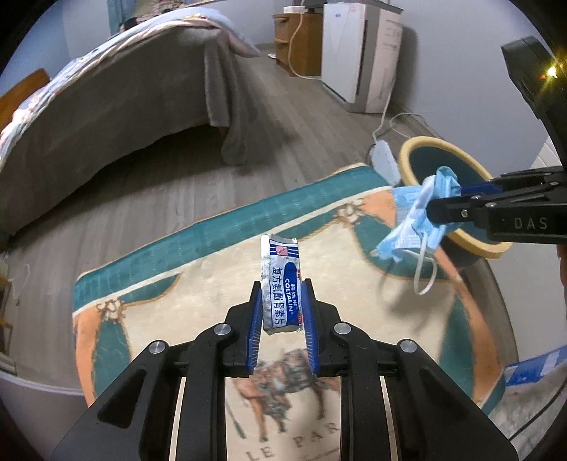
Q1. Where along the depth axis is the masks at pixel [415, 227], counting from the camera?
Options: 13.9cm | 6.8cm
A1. 13.9cm

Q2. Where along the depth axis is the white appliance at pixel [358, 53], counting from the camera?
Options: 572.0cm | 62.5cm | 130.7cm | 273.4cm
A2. 62.5cm

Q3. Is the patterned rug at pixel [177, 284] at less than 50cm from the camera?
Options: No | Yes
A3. Yes

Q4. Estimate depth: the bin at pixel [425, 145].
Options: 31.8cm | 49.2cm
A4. 31.8cm

